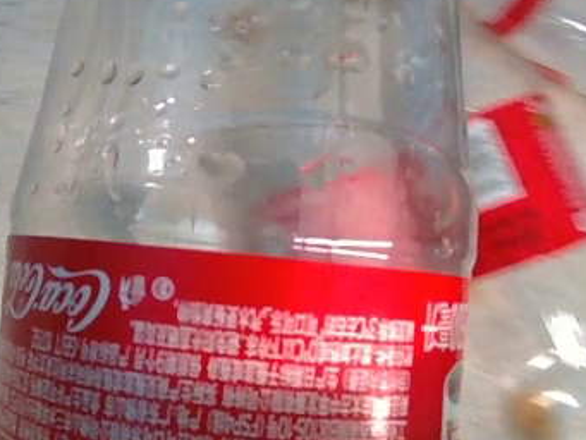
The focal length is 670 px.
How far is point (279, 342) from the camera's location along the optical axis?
0.199 ft

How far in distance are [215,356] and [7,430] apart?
1.01 inches

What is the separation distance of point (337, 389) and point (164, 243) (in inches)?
0.82

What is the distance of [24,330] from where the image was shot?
65mm

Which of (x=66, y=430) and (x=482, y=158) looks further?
(x=482, y=158)

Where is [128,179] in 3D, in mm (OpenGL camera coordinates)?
(-16, 4, -64)

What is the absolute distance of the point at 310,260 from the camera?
62 mm

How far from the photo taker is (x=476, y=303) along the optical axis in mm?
340

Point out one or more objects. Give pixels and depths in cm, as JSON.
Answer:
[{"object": "Coca-Cola bottle", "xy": [227, 392], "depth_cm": 5.9}]

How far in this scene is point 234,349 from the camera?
6.0cm

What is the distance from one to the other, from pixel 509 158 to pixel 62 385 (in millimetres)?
247

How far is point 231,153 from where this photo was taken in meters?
0.065

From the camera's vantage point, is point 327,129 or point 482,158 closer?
point 327,129

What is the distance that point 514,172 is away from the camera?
28.0 centimetres

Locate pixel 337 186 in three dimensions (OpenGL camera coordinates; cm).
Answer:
(0.4, 0.3, -6.6)

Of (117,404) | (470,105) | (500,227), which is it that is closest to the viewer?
(117,404)

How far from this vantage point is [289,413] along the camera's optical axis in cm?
6.1
